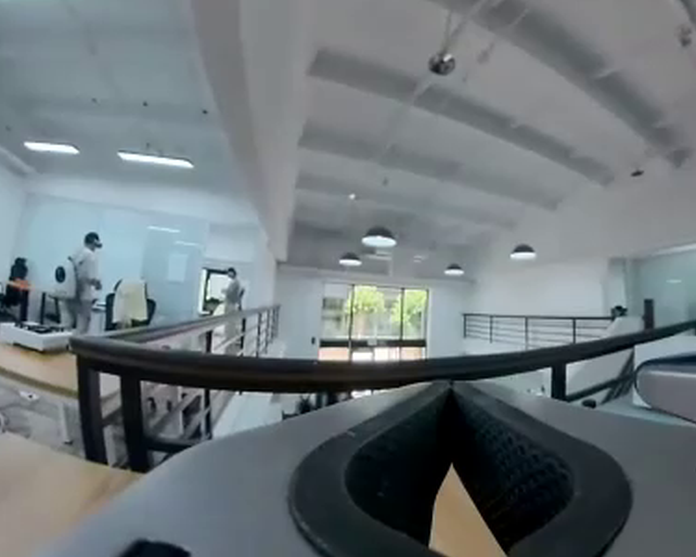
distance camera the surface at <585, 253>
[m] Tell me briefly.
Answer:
Around 3.98 metres.
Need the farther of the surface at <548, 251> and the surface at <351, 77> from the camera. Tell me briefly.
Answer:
The surface at <548, 251> is deeper.
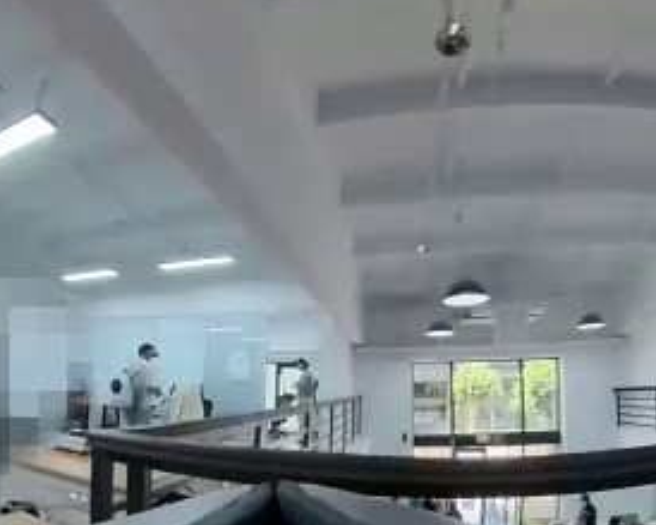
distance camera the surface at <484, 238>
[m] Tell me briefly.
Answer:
Around 5.22 metres.
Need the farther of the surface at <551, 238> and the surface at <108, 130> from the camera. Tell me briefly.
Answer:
The surface at <551, 238> is deeper.
